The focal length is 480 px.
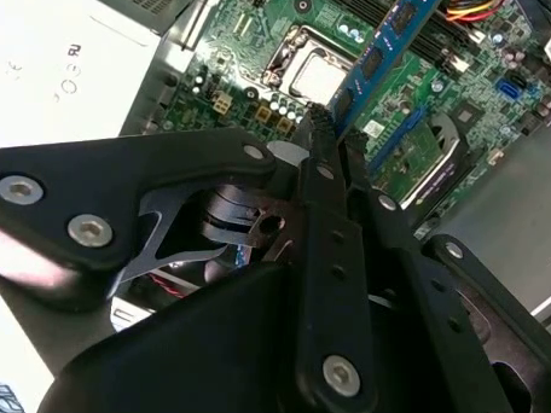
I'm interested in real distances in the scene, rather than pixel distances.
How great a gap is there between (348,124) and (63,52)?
0.407 feet

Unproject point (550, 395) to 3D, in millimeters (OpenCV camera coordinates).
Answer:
(51, 35, 88)

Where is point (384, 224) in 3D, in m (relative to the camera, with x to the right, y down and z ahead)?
(0.027, 0.004, 0.117)

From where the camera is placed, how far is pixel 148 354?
0.063m

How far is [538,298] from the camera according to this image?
0.875ft

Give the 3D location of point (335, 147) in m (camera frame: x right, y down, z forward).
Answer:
(0.019, -0.018, 0.148)

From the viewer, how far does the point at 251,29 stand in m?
0.324

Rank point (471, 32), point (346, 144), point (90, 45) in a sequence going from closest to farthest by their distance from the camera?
1. point (346, 144)
2. point (90, 45)
3. point (471, 32)

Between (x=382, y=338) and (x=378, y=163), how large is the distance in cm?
29.2

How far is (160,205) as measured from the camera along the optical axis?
0.094 metres

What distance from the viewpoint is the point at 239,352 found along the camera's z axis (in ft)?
0.229

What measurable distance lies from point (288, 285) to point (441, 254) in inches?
1.83

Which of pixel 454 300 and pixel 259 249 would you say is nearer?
pixel 454 300

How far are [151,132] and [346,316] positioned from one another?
1.083 ft

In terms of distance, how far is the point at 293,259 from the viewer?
0.091 metres

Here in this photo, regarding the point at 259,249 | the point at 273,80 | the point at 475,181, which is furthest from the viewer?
the point at 475,181

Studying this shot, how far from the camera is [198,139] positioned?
0.109 m

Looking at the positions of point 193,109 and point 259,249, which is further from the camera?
point 193,109

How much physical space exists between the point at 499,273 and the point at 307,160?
9.87 inches

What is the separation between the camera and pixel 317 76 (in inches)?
13.20

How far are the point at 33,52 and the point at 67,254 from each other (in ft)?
0.534

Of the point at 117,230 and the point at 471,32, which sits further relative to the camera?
the point at 471,32

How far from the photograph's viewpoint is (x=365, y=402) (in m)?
0.063
